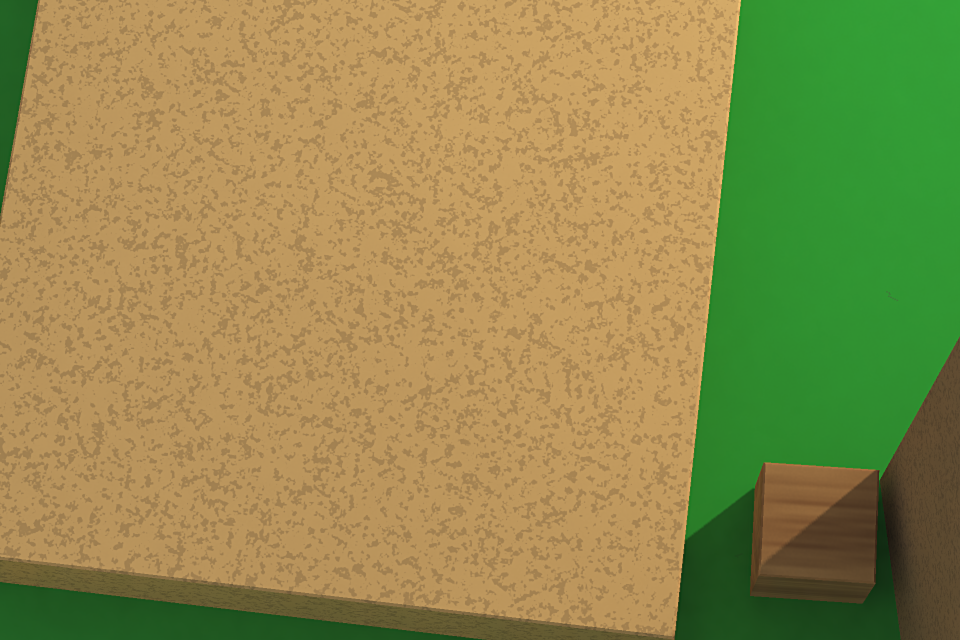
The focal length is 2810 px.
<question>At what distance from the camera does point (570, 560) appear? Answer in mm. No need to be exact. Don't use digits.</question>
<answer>Eight hundred forty-six millimetres</answer>
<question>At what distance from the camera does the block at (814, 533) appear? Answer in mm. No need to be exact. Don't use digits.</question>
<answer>Eight hundred fifty-five millimetres</answer>
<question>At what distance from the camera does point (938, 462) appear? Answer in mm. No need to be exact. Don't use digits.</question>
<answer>Seven hundred eighty-one millimetres</answer>
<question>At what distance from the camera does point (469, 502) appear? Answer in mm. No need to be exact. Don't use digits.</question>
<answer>Eight hundred fifty-one millimetres</answer>
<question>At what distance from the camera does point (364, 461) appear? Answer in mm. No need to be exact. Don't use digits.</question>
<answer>Eight hundred fifty-five millimetres</answer>
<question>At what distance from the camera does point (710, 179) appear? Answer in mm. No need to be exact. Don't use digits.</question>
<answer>Eight hundred seventy-eight millimetres</answer>
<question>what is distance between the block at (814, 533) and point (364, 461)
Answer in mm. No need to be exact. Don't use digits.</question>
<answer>One hundred thirty-nine millimetres</answer>
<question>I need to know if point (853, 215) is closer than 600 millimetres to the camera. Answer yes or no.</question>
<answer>No</answer>
